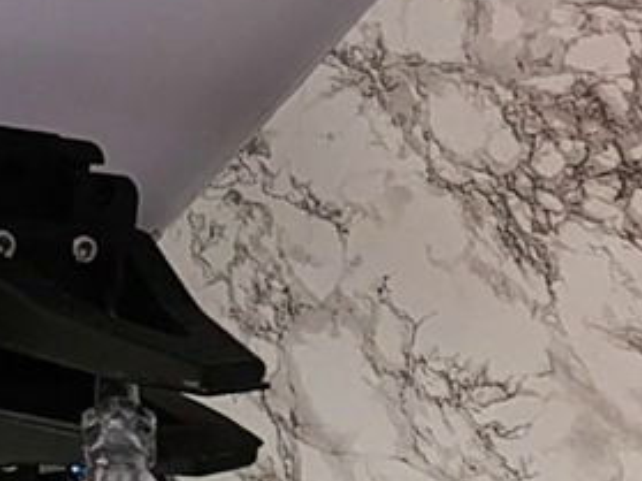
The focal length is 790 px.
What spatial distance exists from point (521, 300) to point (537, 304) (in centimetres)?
1.3

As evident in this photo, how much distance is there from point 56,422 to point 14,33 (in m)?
0.619

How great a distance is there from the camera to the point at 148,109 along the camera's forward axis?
30.35 inches

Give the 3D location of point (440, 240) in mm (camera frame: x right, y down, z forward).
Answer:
(87, 1, 577)

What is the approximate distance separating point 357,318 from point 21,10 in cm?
40.4

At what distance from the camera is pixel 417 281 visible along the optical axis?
57.2 cm

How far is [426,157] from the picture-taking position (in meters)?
0.623

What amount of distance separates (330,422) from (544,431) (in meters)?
0.159

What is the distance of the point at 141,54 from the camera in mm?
740

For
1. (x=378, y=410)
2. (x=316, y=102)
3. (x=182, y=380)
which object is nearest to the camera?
(x=182, y=380)

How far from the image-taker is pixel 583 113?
1.817ft

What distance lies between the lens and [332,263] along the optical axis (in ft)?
2.059

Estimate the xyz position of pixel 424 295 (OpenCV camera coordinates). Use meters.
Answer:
(0.074, 0.039, 0.563)

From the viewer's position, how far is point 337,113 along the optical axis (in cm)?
71.3

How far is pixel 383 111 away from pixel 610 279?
27.2cm

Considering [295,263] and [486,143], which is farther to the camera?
[295,263]

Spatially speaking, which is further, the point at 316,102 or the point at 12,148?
the point at 316,102

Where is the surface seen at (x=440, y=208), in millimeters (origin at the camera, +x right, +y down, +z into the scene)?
(90, -23, 593)

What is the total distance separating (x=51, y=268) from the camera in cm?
16.7

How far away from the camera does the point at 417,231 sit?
1.951 feet

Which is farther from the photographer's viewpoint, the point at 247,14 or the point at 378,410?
the point at 247,14

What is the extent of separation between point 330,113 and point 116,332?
60.1 centimetres

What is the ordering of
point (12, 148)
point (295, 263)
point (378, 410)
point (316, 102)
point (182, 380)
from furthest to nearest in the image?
point (316, 102), point (295, 263), point (378, 410), point (12, 148), point (182, 380)
